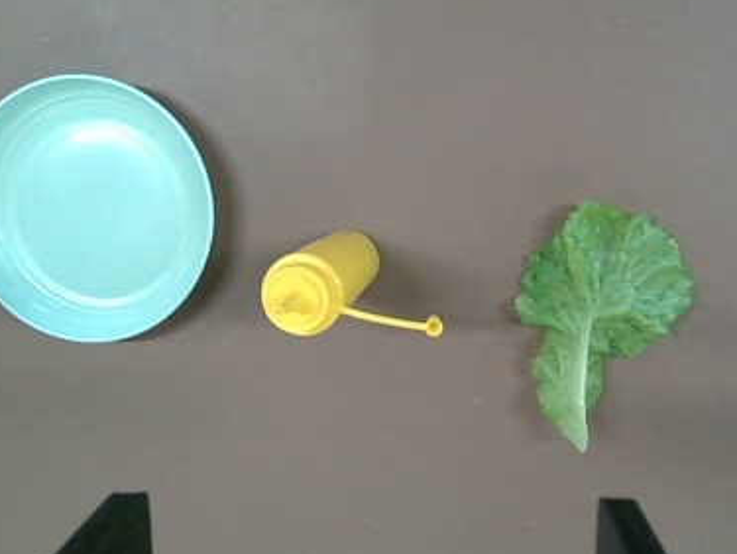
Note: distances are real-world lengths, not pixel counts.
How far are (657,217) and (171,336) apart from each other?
380mm

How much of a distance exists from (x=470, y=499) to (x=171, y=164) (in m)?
0.342

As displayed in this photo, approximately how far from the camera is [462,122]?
54.5 cm

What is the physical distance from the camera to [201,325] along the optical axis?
1.983 feet

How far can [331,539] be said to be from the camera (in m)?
0.618

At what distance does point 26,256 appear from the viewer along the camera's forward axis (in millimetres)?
607

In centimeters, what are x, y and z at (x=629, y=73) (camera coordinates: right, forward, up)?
(18.5, 51.9, 14.4)

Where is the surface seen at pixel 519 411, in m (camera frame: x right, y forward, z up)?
(0.115, 0.576, -0.102)

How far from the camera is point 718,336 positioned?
54.1 cm

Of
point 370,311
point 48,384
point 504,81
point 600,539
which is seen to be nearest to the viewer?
point 600,539

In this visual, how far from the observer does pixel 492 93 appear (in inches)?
21.16

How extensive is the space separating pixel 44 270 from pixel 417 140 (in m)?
0.306

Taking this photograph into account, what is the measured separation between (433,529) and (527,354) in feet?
0.523

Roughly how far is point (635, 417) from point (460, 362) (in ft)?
0.451

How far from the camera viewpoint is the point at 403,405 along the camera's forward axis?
589 millimetres

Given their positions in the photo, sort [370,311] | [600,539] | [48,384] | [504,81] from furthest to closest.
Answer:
1. [48,384]
2. [370,311]
3. [504,81]
4. [600,539]

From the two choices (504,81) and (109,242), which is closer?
(504,81)

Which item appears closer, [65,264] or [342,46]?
[342,46]

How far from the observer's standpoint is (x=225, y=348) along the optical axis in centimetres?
60.5

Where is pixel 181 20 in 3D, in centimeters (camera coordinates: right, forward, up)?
(-13.7, 56.5, 19.0)

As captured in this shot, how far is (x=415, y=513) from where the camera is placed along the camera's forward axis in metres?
0.603

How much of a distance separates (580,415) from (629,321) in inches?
2.99
